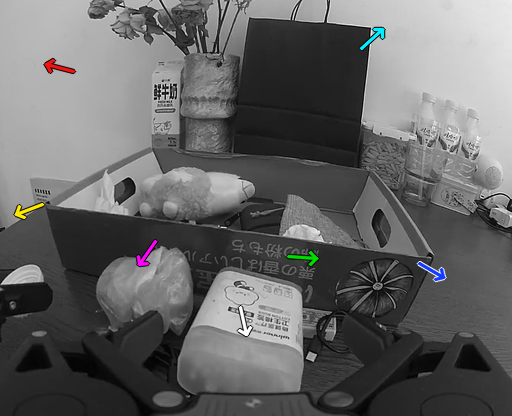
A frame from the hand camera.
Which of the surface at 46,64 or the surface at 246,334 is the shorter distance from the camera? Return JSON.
{"estimate": "surface at 246,334"}
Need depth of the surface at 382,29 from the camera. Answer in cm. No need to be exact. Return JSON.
{"estimate_cm": 53}
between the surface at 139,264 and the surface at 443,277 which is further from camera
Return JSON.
{"estimate": "surface at 443,277"}
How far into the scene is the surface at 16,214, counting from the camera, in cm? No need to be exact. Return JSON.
{"estimate_cm": 113}
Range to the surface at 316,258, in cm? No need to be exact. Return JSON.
{"estimate_cm": 19}
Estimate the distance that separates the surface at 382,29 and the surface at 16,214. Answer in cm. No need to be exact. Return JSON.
{"estimate_cm": 169}
